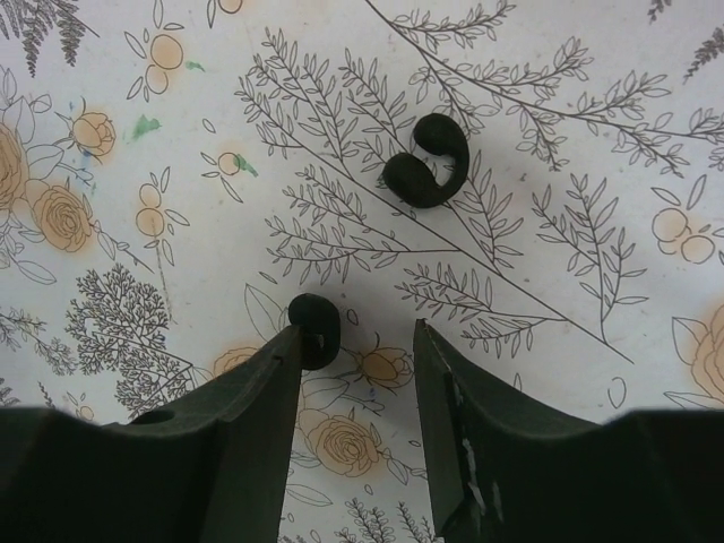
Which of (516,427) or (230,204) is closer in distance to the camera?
(516,427)

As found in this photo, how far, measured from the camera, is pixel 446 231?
0.468ft

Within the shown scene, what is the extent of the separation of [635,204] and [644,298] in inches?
1.13

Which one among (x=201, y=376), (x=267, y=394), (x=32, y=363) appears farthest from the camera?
(x=32, y=363)

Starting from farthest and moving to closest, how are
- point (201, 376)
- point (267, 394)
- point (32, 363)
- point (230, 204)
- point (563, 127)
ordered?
1. point (32, 363)
2. point (201, 376)
3. point (230, 204)
4. point (563, 127)
5. point (267, 394)

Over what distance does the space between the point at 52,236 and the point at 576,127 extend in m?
0.202

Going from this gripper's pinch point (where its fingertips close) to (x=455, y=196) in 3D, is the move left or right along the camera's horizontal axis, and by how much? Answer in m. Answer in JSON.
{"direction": "right", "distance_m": 0.030}

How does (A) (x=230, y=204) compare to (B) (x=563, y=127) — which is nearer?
(B) (x=563, y=127)

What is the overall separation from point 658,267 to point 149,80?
7.00 inches

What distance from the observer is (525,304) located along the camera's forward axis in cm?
14.2

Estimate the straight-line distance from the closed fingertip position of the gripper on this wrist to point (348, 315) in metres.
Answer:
0.011

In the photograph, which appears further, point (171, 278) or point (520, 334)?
point (171, 278)

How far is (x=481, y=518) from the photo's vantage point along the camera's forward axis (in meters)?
0.068

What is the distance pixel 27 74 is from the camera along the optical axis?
168 millimetres

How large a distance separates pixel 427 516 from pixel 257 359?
109mm

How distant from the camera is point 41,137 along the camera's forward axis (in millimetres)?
174

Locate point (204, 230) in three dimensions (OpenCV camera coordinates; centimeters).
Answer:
(-5.9, -1.7, 16.5)

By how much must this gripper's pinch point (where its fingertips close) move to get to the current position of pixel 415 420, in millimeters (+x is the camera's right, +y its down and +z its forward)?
(21, 33, 13)

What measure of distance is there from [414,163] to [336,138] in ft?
0.101

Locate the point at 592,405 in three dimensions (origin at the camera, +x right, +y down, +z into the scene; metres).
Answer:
(0.075, 0.042, 0.145)

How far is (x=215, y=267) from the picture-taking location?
0.551 feet

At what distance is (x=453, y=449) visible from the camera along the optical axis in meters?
0.082

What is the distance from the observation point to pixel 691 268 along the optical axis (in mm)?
128

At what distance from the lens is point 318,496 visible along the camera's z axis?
0.182m

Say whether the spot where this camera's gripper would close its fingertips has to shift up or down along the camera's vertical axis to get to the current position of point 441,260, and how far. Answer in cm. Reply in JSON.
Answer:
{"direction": "up", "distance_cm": 2.4}

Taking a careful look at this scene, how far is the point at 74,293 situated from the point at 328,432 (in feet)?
0.406

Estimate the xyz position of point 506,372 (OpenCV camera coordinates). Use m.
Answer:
(0.048, 0.032, 0.149)
